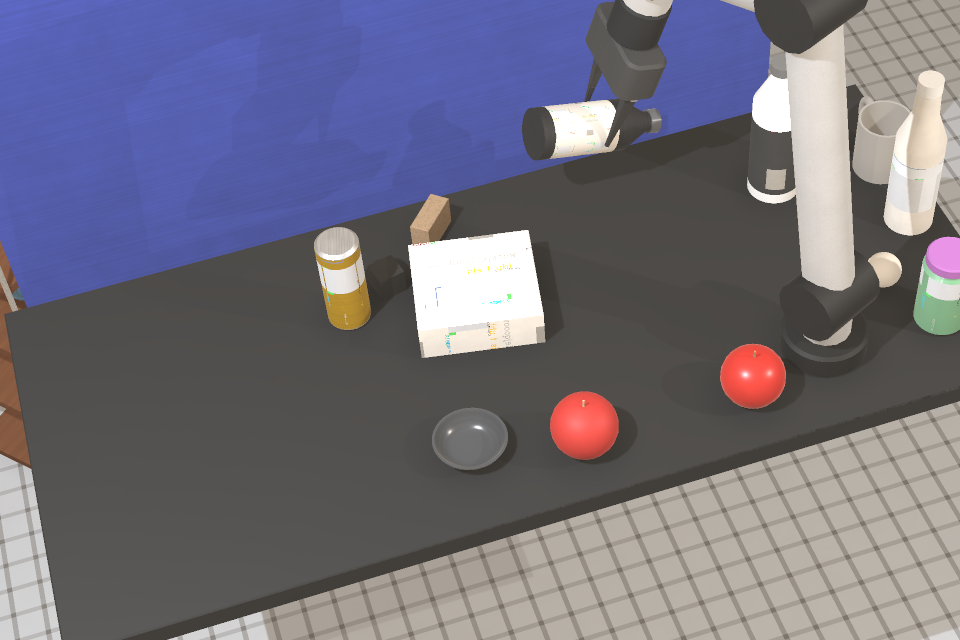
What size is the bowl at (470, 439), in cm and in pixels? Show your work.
True size ≈ 8.6 cm
Edges: (432, 439), (507, 439)
Size in pixels = 507 − 432 = 75 px
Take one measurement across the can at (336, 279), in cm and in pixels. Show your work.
True size ≈ 5.2 cm
Edges: (321, 282), (364, 274)
Size in pixels = √((364 − 321)² + (282 − 274)²) = 44 px
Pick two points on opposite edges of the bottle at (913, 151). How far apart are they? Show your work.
True size ≈ 5.7 cm
Edges: (894, 148), (943, 156)
Size in pixels = √((943 − 894)² + (156 − 148)²) = 50 px
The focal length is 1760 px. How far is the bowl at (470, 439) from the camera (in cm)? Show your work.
Distance = focal length × true size ÷ size in pixels = 1760 × 8.6 ÷ 75 = 201.8 cm
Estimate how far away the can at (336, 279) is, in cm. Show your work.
Distance = focal length × true size ÷ size in pixels = 1760 × 5.2 ÷ 44 = 208.0 cm
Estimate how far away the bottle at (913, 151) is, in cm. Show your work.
Distance = focal length × true size ÷ size in pixels = 1760 × 5.7 ÷ 50 = 200.6 cm
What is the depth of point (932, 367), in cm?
204.4
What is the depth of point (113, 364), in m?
2.131
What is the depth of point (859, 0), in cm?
173.1
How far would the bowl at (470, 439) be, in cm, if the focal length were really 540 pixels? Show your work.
Distance = focal length × true size ÷ size in pixels = 540 × 8.6 ÷ 75 = 61.9 cm
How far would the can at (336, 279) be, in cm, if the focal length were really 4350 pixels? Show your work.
Distance = focal length × true size ÷ size in pixels = 4350 × 5.2 ÷ 44 = 514.1 cm
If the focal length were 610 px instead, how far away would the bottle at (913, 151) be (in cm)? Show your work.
Distance = focal length × true size ÷ size in pixels = 610 × 5.7 ÷ 50 = 69.5 cm
